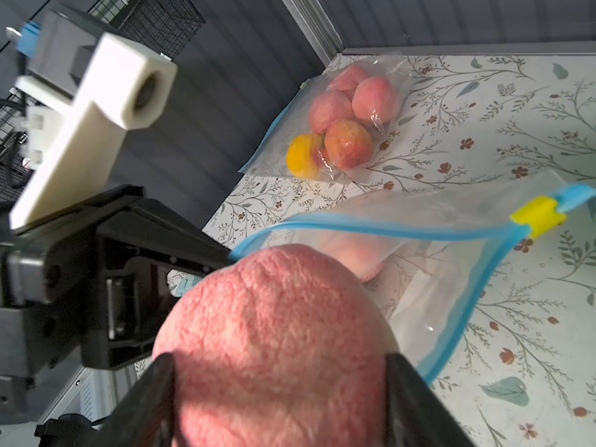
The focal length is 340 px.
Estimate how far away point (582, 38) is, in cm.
41.4
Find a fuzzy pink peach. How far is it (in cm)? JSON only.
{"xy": [277, 337], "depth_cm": 8.5}
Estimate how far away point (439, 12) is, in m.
0.53
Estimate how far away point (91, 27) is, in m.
0.13
